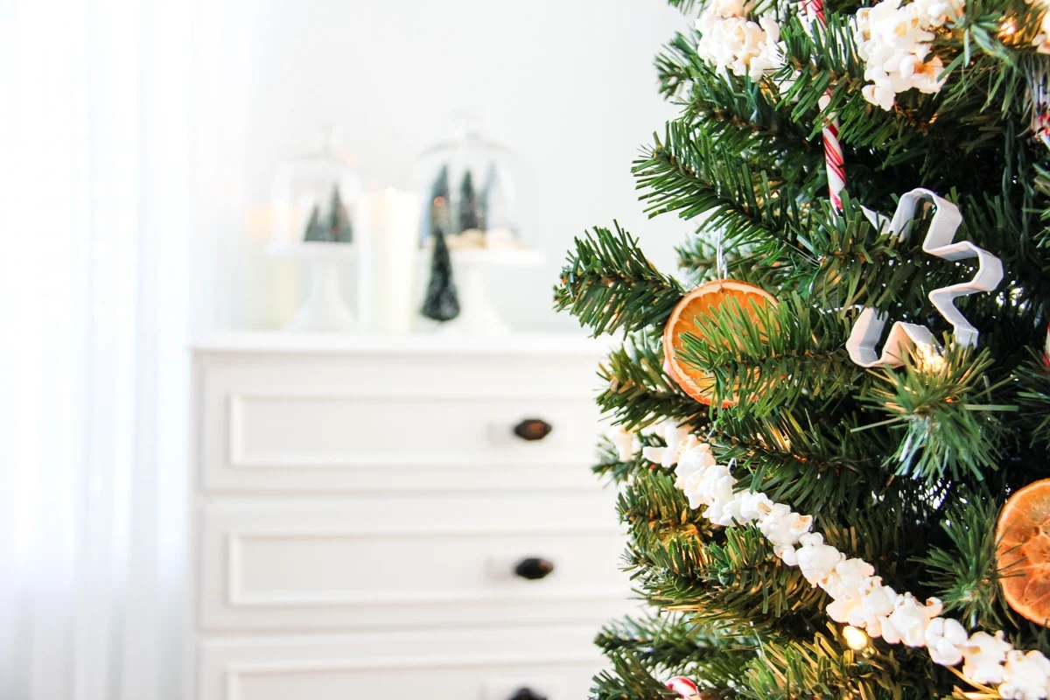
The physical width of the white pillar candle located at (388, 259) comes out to 0.07 m.
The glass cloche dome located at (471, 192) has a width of 0.13 m.
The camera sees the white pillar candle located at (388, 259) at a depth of 1.77 m.
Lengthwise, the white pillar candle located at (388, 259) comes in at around 0.17 m.
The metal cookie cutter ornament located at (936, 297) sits 0.87 m from the camera.
